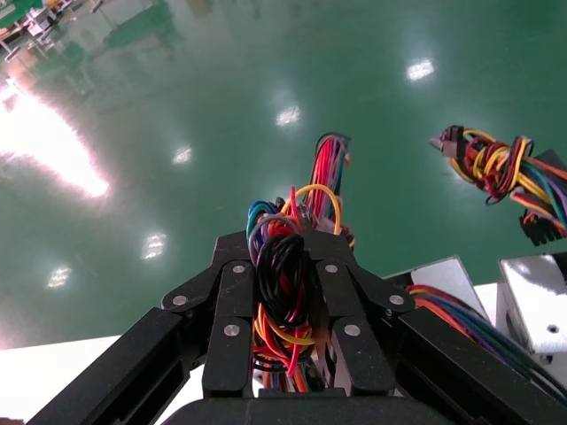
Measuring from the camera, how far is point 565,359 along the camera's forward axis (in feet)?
0.782

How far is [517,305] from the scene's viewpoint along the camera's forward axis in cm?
25.8

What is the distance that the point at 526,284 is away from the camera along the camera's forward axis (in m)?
0.262

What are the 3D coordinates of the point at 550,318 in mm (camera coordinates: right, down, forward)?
(160, 64, 245)

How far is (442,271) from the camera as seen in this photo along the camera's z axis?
300 mm

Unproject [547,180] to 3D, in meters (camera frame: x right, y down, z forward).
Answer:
(0.158, -0.019, 0.245)

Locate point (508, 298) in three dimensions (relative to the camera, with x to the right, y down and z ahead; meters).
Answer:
(0.152, 0.059, 0.274)

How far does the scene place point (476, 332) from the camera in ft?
0.796

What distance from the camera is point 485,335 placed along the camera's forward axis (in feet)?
0.787

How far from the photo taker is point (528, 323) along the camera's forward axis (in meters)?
0.247

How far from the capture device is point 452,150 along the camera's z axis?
274 millimetres

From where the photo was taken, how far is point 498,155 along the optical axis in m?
0.269
